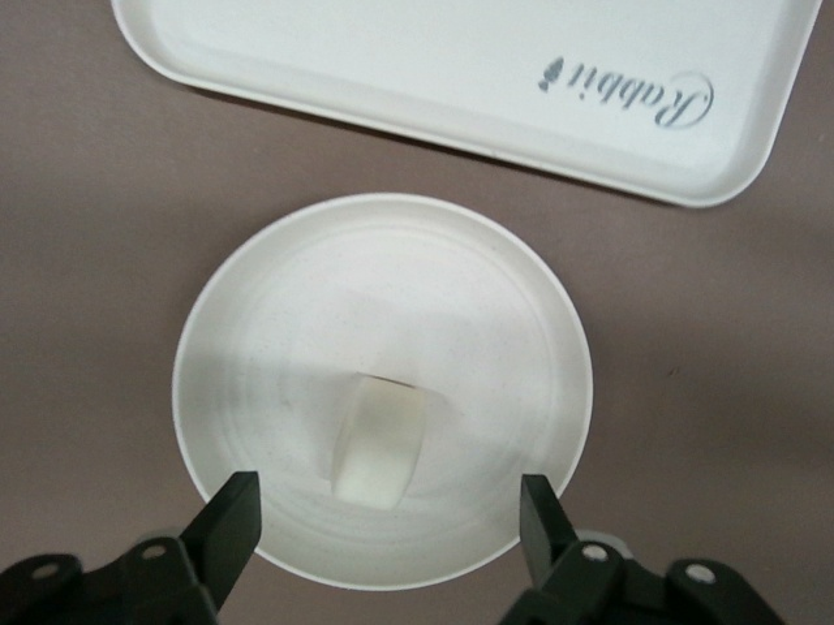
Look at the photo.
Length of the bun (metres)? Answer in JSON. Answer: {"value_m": 0.061}
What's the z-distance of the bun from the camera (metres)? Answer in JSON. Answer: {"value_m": 0.227}
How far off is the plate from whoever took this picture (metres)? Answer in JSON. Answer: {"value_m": 0.245}
